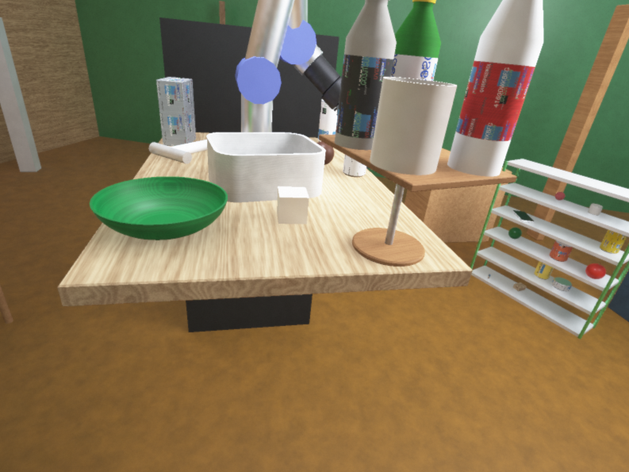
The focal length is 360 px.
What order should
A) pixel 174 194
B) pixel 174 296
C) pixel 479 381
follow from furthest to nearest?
1. pixel 479 381
2. pixel 174 194
3. pixel 174 296

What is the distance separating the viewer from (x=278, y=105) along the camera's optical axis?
122.5cm

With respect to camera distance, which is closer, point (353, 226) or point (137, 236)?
point (137, 236)

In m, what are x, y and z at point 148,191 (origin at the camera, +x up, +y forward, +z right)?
(0.071, 0.587, -0.267)

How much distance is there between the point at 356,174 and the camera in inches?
32.76

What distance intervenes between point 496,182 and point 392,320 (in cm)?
145.6

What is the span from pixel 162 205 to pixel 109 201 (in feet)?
0.25

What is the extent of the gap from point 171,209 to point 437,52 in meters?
0.46

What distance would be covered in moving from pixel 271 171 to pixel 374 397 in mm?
1073

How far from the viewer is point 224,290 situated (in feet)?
1.47

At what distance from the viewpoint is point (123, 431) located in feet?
3.87

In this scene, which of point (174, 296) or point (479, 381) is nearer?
point (174, 296)

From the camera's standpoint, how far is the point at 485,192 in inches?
96.87

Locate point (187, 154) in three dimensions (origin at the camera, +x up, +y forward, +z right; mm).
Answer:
(181, 810, -282)

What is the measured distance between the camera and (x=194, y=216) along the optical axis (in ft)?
1.88

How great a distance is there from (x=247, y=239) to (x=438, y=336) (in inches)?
56.56

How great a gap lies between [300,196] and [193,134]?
1.818ft

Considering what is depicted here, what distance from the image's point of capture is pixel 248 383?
1.38 metres

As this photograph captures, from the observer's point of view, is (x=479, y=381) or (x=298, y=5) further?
(x=479, y=381)

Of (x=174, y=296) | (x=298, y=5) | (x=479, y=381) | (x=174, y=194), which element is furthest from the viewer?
(x=479, y=381)

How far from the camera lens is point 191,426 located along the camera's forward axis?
1213 mm

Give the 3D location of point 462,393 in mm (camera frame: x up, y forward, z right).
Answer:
(-618, 1427, 580)

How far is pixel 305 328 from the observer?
1.68 m
